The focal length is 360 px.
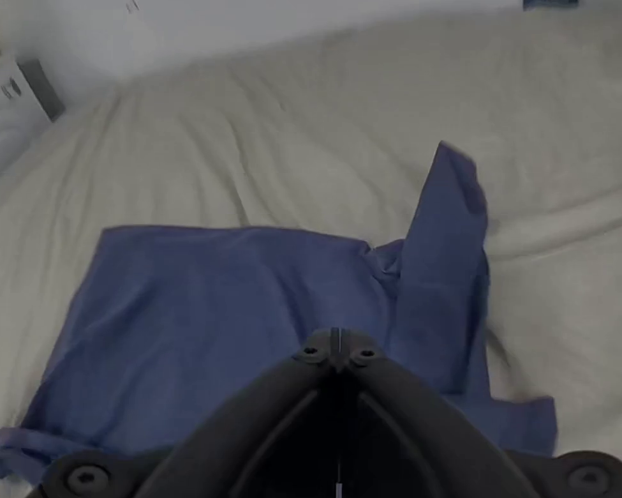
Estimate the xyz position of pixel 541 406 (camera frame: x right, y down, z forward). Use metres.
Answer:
(0.166, 0.127, 0.223)

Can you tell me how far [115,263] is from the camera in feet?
1.481

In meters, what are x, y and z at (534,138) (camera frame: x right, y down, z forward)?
(0.279, -0.127, 0.378)

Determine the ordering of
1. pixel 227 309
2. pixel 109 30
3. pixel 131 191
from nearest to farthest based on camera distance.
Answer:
1. pixel 227 309
2. pixel 131 191
3. pixel 109 30

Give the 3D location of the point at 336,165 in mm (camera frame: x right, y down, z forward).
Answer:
(32, -105, 450)

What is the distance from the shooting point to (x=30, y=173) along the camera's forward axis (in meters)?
0.773

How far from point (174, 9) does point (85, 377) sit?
1.060 meters

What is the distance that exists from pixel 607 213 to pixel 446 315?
0.209 metres

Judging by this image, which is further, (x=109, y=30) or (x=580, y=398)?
(x=109, y=30)

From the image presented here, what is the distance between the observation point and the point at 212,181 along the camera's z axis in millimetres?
502

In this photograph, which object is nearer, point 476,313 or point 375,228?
point 476,313

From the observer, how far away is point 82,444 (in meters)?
0.310

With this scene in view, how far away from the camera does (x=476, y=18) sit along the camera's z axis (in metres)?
0.643

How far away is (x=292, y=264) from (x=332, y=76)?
418mm

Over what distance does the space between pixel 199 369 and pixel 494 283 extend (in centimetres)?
28.2

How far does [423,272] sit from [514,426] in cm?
14.2

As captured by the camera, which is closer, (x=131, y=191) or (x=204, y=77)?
(x=131, y=191)

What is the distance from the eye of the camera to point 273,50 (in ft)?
2.644

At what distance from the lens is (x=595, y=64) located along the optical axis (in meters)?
0.419

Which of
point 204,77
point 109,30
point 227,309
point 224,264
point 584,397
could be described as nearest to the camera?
point 584,397

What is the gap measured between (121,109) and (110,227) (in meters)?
0.511

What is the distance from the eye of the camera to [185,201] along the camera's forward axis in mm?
493

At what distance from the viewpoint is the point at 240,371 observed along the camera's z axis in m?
0.319
